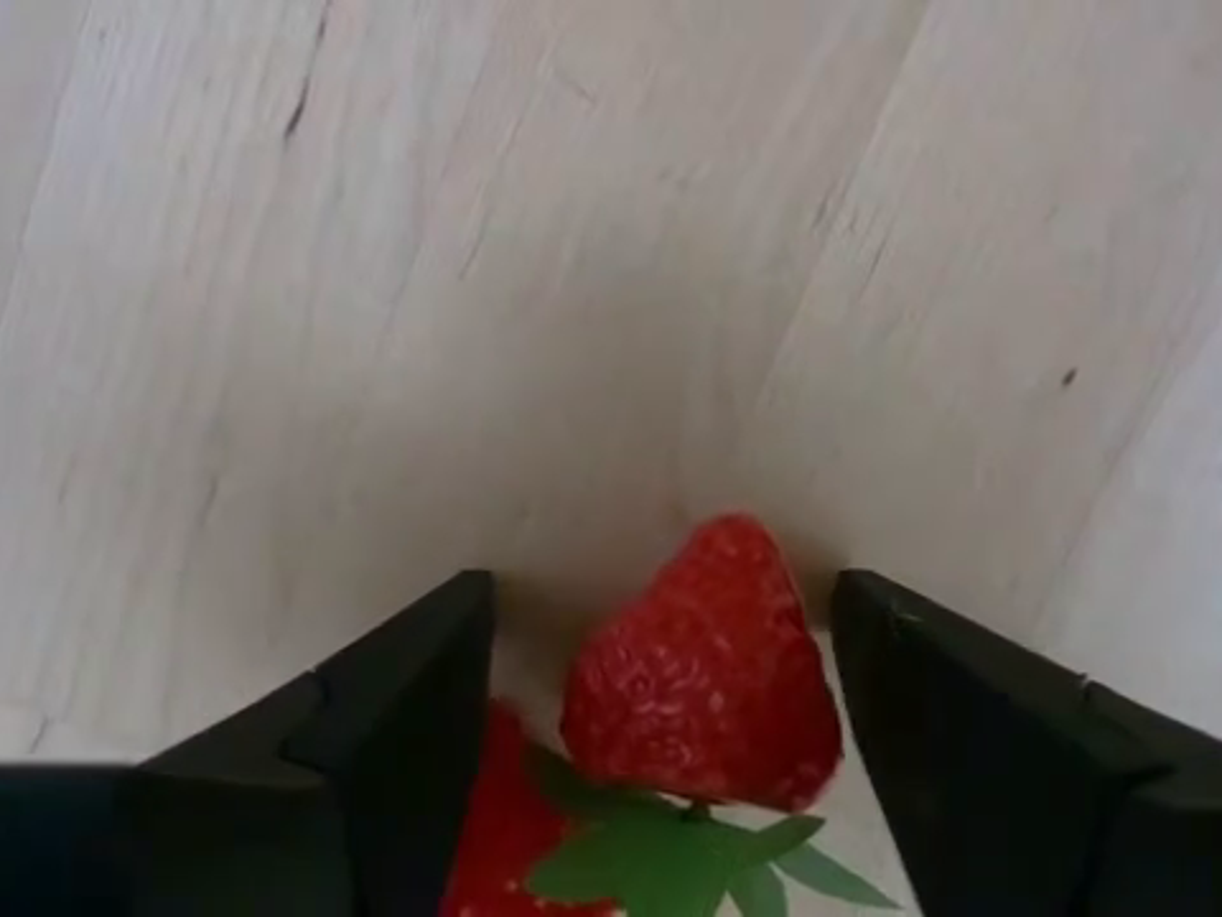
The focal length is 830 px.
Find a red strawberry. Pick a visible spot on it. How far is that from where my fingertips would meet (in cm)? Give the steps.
Where the fingertips would meet: at (643, 612), depth ~ 11.0 cm
Red strawberry: at (698, 722), depth ~ 8.0 cm
Forward = object depth - fingertip depth = 8.0 - 11.0 = -3.0 cm
Right of the fingertips ~ 0.3 cm
Down from the fingertips ~ 0.6 cm
Distance = sqrt(forward**2 + right**2 + down**2) = sqrt((-3.0)**2 + 0.3**2 + 0.6**2) = 3.1 cm
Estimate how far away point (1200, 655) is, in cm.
11.0
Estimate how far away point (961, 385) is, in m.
0.104
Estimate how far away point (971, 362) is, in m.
0.103
